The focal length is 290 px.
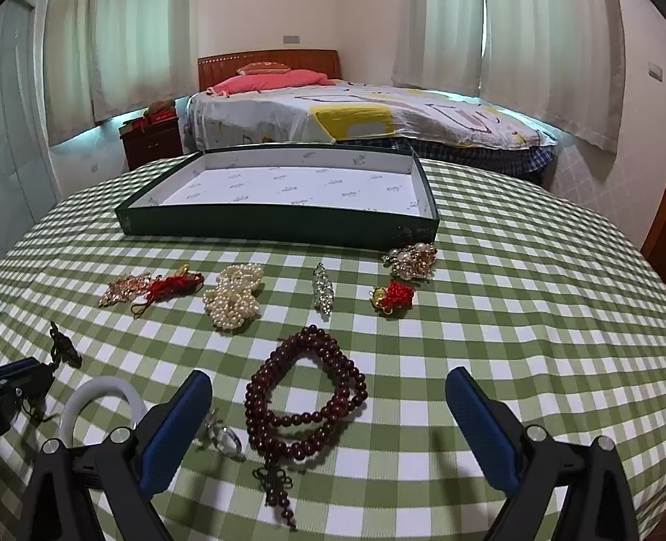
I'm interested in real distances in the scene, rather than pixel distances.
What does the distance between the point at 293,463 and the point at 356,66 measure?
2.99m

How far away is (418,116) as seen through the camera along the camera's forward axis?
0.68 meters

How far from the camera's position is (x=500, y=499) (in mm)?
85

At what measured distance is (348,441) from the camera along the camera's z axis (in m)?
0.12

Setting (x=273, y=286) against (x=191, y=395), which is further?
(x=273, y=286)

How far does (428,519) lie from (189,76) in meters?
2.66

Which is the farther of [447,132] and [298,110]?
[447,132]

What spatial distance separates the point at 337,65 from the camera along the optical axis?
95.87 inches

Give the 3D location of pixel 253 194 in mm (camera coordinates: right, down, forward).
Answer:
(-95, -92, 332)

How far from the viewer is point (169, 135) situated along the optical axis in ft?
5.72

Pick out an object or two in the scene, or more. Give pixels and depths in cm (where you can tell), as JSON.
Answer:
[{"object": "dark red bead bracelet", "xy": [306, 390]}, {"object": "crystal clip", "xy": [323, 285], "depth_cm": 19.3}, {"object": "red ornament", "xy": [393, 295], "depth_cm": 18.0}, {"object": "pearl strand", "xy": [235, 295]}, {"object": "pearl brooch", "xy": [410, 259], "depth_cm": 20.2}, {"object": "empty dark green tray", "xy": [261, 221], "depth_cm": 23.8}]

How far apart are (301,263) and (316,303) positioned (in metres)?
0.05

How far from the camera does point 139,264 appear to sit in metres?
0.23

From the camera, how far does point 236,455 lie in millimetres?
108

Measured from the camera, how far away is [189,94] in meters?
1.84

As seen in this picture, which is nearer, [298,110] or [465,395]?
[465,395]

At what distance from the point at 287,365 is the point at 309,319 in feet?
0.12

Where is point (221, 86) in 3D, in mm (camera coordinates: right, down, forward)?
(-834, -1434, 1777)
